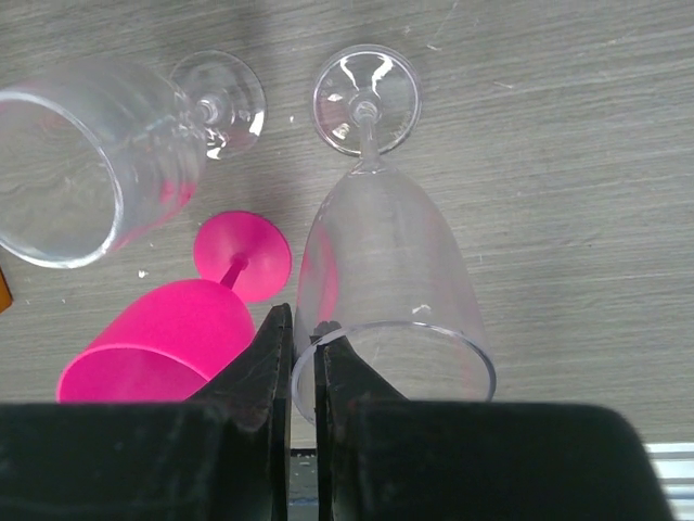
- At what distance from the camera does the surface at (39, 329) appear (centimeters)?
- Seen from the camera, the surface at (39, 329) lies at a depth of 39.3 cm.
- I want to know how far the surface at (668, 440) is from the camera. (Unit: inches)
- The depth of the surface at (668, 440) is 15.5 in.
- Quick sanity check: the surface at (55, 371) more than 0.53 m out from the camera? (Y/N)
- N.
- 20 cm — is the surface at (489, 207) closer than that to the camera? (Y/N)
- N.
